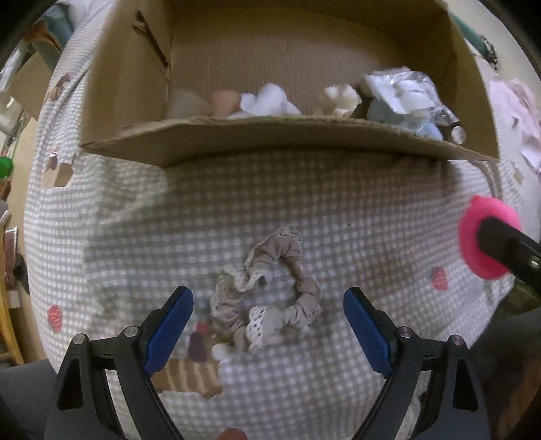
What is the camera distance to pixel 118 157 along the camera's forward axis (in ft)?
0.24

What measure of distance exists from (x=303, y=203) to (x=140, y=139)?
0.10m

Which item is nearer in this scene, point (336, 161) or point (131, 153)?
point (131, 153)

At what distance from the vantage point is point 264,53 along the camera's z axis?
0.440 ft

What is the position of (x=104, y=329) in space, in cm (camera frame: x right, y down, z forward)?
(-12.0, 7.3, 10.4)

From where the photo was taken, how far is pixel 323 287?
12.8cm

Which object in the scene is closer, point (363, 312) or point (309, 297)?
point (363, 312)

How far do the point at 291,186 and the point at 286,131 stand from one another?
5.6 centimetres

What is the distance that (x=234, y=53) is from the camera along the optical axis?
0.428ft

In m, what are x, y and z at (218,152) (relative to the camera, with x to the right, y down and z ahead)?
(-0.029, -0.045, 0.112)

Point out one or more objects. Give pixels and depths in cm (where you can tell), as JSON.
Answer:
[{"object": "plastic bag", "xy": [402, 91], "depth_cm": 10.8}, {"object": "box", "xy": [271, 139]}, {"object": "beige lace scrunchie", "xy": [267, 291]}, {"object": "pale pink cloth", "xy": [517, 112]}]

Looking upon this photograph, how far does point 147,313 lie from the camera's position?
0.361 ft

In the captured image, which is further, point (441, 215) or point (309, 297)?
point (441, 215)

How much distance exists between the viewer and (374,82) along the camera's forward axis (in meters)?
0.11

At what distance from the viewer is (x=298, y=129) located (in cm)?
6.9

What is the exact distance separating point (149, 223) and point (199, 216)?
0.106 ft

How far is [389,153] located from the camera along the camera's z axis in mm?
135
